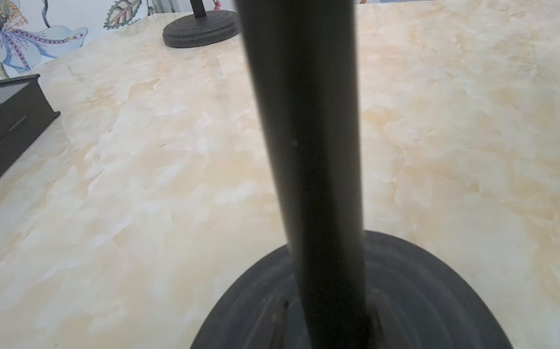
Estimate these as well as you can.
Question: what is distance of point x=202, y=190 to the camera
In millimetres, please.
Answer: 222

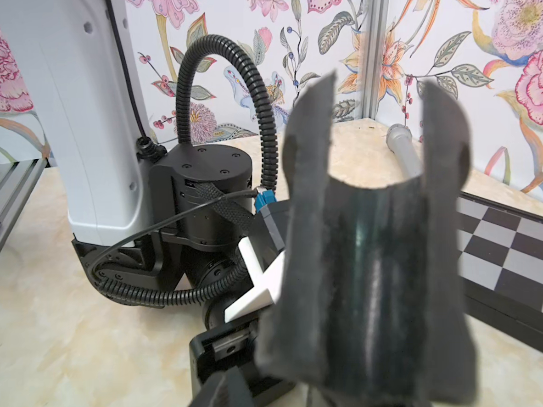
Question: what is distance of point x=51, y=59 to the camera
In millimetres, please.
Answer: 190

